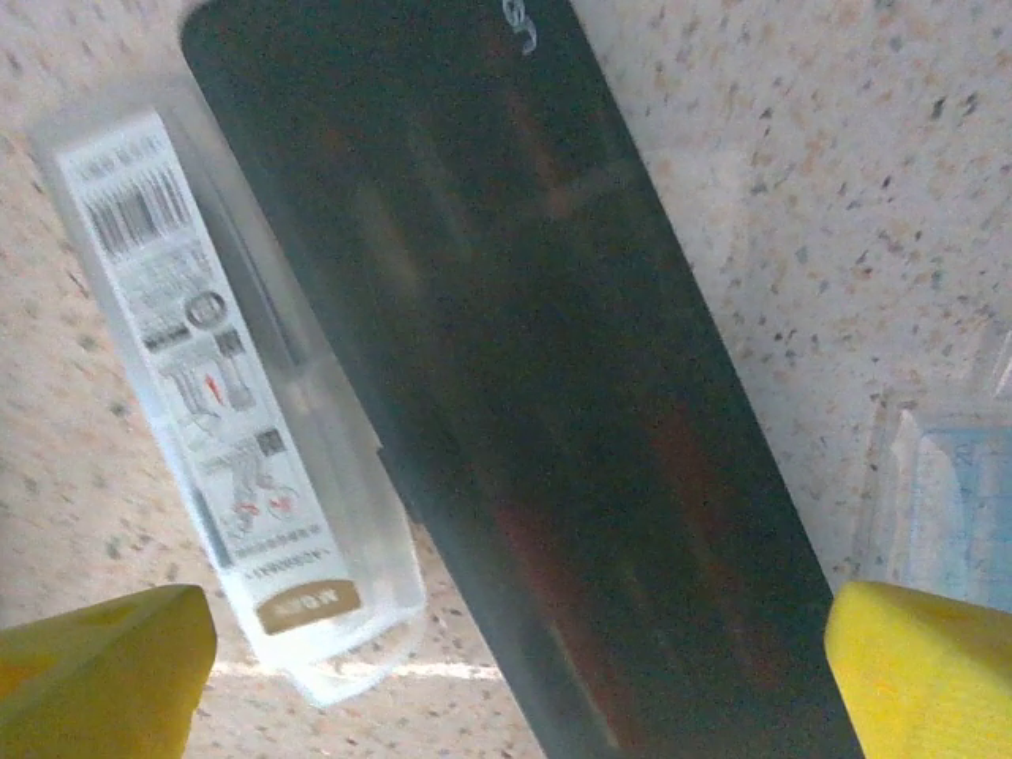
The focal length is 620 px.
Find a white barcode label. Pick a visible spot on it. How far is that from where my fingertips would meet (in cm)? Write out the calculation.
Where the fingertips would meet: pixel (517, 615), depth ≈ 9.3 cm
White barcode label: pixel (261, 521), depth ≈ 13.3 cm
Forward = object depth − fingertip depth = 13.3 − 9.3 = 4.0 cm
Right of the fingertips ≈ -5.4 cm
Down from the fingertips ≈ -0.6 cm
Straight-line distance = √(forward² + right² + down²) = √(4.0² + (-5.4)² + (-0.6)²) = 6.7 cm
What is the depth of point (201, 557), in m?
0.155
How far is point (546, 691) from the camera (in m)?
0.135
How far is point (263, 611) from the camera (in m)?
0.136
